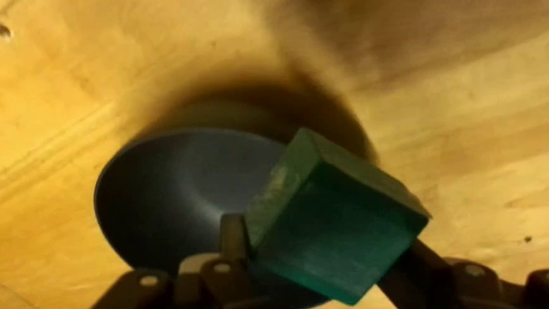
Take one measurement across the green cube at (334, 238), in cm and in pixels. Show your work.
Physical span ≈ 4.8 cm
Opposite edges: (260, 191), (387, 271)
Span in pixels = √((387 - 260)² + (271 - 191)²) = 150 px
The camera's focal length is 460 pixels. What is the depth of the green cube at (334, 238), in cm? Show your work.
Distance = focal length · physical span / span in pixels = 460 · 4.8 / 150 = 14.7 cm
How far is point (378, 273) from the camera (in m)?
0.15
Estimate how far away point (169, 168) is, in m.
0.33
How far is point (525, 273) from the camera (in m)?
0.34
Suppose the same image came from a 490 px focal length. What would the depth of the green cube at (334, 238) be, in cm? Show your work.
Distance = focal length · physical span / span in pixels = 490 · 4.8 / 150 = 15.7 cm
